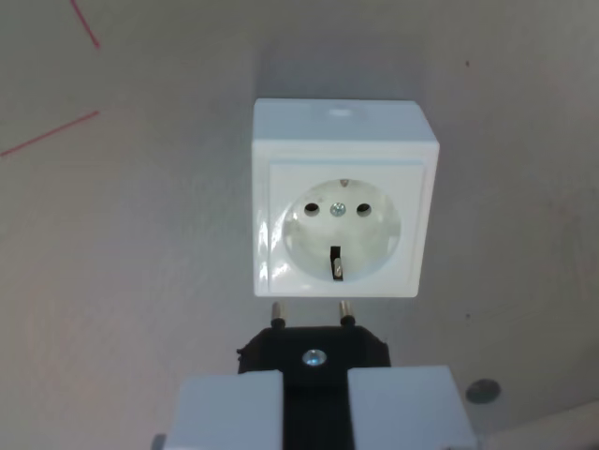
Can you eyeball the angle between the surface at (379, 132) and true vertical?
1 degree.
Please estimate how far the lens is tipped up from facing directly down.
28 degrees.
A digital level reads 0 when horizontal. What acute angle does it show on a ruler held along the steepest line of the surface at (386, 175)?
6 degrees.
